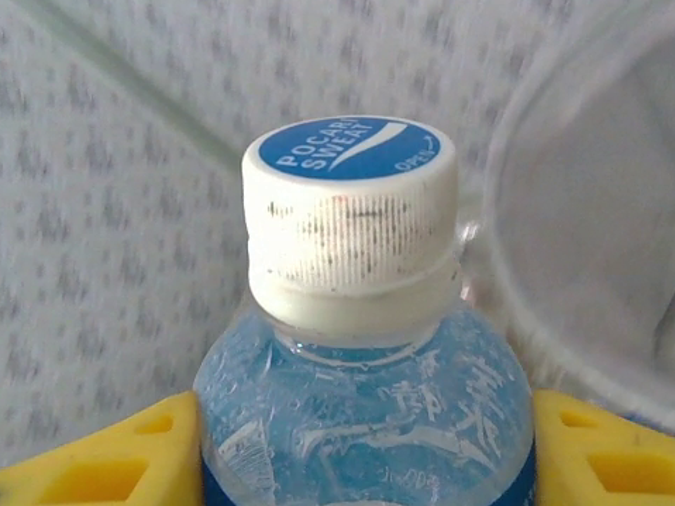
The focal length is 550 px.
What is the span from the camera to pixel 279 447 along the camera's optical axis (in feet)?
0.25

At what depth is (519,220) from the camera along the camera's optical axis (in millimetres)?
304

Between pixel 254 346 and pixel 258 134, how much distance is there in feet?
2.59

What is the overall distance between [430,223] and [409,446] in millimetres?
30

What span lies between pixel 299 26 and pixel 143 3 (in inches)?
8.43

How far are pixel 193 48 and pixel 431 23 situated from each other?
1.119 ft

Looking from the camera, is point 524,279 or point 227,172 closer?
point 524,279

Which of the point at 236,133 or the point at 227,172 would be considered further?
the point at 227,172

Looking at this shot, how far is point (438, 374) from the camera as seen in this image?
3.21 inches

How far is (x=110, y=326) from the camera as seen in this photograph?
2.687ft

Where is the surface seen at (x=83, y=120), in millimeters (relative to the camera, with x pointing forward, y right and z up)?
(778, -357, 187)

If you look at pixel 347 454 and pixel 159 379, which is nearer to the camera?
pixel 347 454

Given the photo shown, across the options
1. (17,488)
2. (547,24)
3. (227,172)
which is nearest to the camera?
(17,488)

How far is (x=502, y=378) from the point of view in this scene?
87 mm

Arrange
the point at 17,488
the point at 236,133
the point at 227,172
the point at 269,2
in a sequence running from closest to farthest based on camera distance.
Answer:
1. the point at 17,488
2. the point at 269,2
3. the point at 236,133
4. the point at 227,172

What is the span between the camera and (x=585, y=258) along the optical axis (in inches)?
14.06

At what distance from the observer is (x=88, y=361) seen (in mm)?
799

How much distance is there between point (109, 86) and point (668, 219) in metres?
0.74

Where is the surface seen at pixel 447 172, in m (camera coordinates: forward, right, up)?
(0.077, 0.016, 0.011)

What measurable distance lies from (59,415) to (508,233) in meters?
0.71

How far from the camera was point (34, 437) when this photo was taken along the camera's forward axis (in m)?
0.76

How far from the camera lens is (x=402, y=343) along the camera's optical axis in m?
0.08

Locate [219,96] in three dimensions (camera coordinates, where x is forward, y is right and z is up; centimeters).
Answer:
(78.7, -17.0, 22.6)
